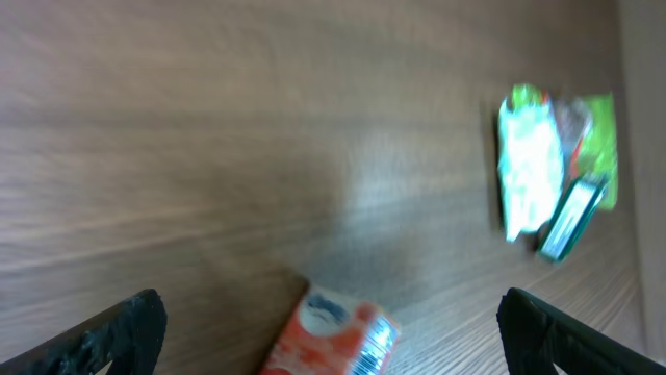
The spot at column 476, row 326 and the spot at column 350, row 318 differ in depth, and the closer of them is the spot at column 350, row 318.
The spot at column 232, row 31 and the spot at column 585, row 206 differ in depth, and the closer of them is the spot at column 232, row 31.
The spot at column 434, row 219 and the spot at column 22, row 229 differ in depth, and the closer of them is the spot at column 22, row 229.
The straight-line distance between the spot at column 350, row 318 and the spot at column 585, row 206 is 30 cm.
The spot at column 132, row 205 is at a depth of 15 cm.
distance from the spot at column 434, row 219 to the spot at column 476, row 326 is roughly 11 cm
A string stretched from the spot at column 22, row 229 to the spot at column 232, row 31 would measure 13 cm.
